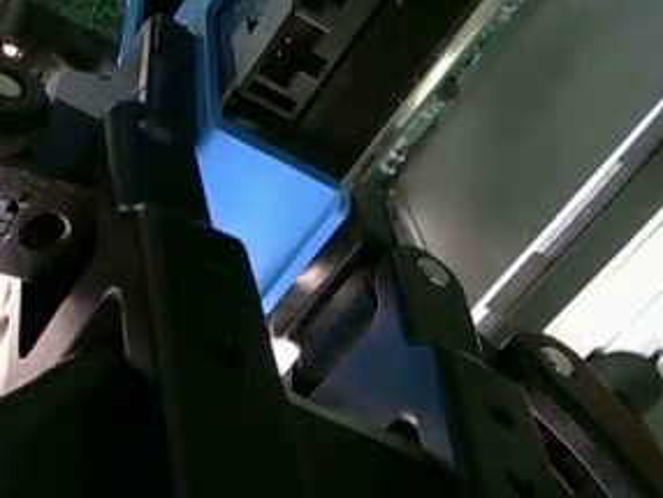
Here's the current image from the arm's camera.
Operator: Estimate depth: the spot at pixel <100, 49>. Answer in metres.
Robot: 0.385 metres
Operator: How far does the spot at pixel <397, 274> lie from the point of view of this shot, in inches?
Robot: 5.0 inches
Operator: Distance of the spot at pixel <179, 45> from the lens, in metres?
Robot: 0.148 metres
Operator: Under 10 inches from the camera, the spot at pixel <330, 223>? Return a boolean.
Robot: true
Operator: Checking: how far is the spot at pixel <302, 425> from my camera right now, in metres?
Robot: 0.090 metres
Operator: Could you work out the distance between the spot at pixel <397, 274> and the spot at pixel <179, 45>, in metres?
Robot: 0.054 metres
